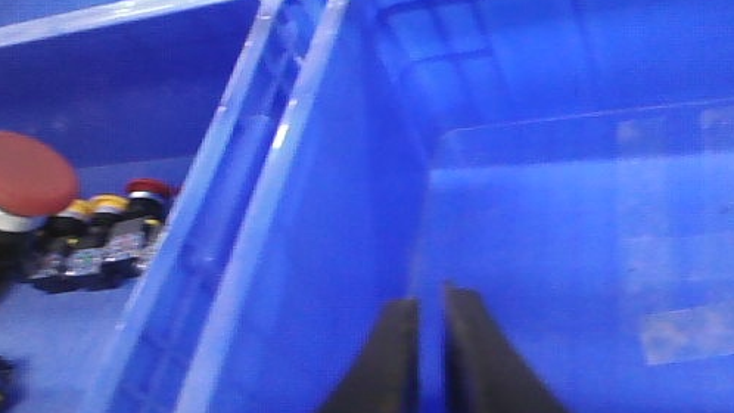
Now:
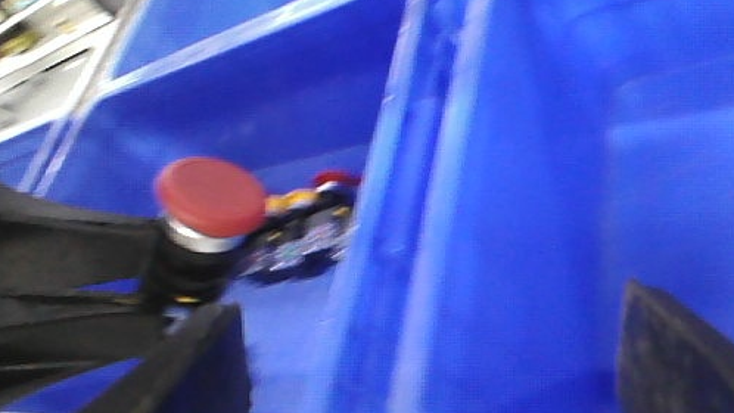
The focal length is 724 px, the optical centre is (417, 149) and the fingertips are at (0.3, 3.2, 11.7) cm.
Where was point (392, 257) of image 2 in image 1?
[201, 266]
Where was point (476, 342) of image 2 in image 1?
[273, 354]
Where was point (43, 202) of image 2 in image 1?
out of view
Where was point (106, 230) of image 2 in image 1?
out of view
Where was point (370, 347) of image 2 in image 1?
[163, 354]
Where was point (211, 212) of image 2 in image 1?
[15, 188]
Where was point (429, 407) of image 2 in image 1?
[216, 411]
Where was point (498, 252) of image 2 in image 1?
[308, 275]
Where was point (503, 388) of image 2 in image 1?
[294, 403]
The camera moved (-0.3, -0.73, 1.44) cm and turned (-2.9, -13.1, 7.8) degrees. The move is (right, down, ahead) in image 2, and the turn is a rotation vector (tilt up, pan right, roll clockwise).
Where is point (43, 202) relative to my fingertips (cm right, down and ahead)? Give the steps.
Match in image 1: out of view, so can't triangulate
Depth: about 27.4 cm
Right of the camera: about -14.0 cm
Down from the camera: about 2.0 cm
Offset = (right, down, depth) - fingertips = (-14.0, 2.0, 27.4) - (0.3, 3.2, 11.7) = (-14.3, -1.2, 15.7) cm
Would the fingertips close on that exact spot? no
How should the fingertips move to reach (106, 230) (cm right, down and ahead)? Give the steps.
Match in image 1: out of view, so can't triangulate
Depth: about 26.9 cm
Right of the camera: about -11.4 cm
Down from the camera: about 3.0 cm
Offset = (right, down, depth) - fingertips = (-11.4, 3.0, 26.9) - (0.3, 3.2, 11.7) = (-11.7, -0.2, 15.2) cm
Would the fingertips close on that exact spot? no
